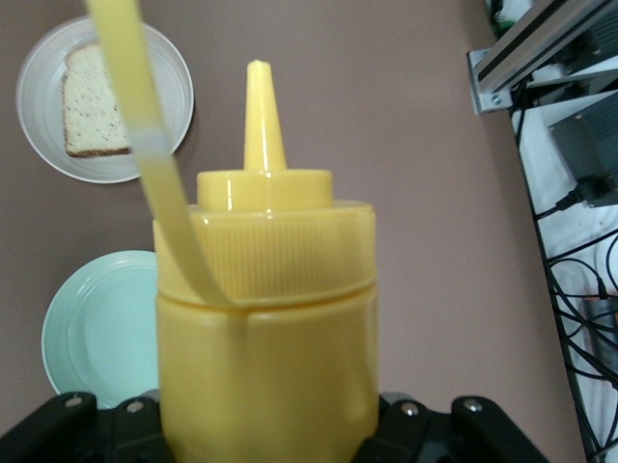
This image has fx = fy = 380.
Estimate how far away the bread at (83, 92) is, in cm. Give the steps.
Physical span ≈ 12.6 cm
Opposite edges: (73, 52), (99, 156)
Span in the image = √((99 − 73)² + (156 − 52)²) = 107 px
Distance from the camera = focal length × physical span / span in the image = 380 × 12.6 / 107 = 44.7 cm
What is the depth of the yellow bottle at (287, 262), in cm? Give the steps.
Physical span ≈ 5.0 cm
Opposite edges: (158, 266), (373, 260)
Span in the image = √((373 − 158)² + (266 − 260)²) = 215 px
Distance from the camera = focal length × physical span / span in the image = 380 × 5.0 / 215 = 8.8 cm
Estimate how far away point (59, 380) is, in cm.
41.2
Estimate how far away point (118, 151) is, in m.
0.44
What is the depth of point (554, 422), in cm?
46.1
